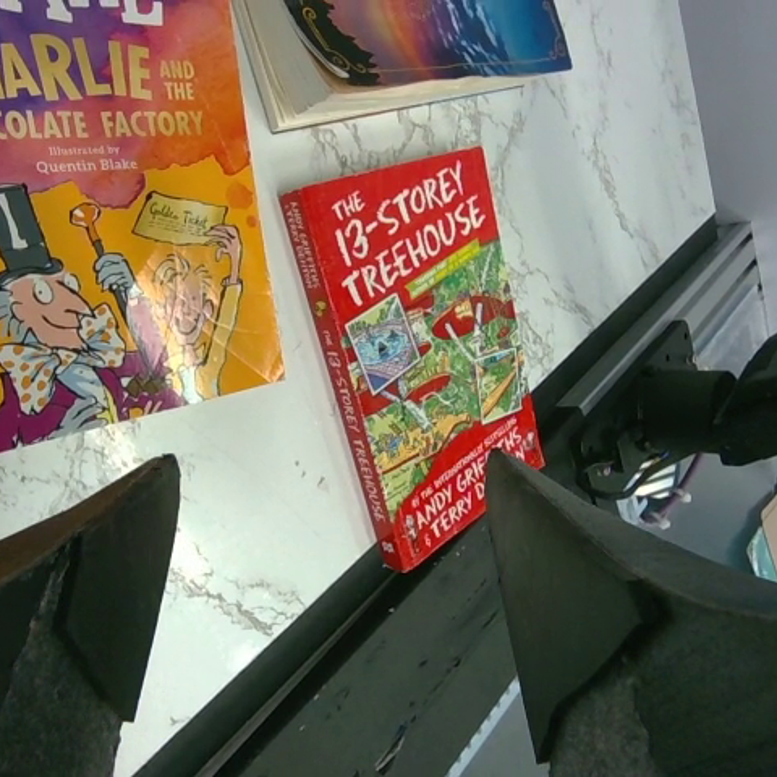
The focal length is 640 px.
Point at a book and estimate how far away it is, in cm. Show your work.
Location: (395, 243)
Edges: (380, 170), (465, 526)
Size in the image = √((465 - 380)² + (526 - 170)²) = 366 px
Physical size ≈ 19.6 cm
Distance from the camera = focal length · physical size / size in the image = 640 · 19.6 / 366 = 34.3 cm
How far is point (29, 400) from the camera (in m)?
0.213
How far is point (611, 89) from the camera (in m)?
0.479
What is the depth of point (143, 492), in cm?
12.1
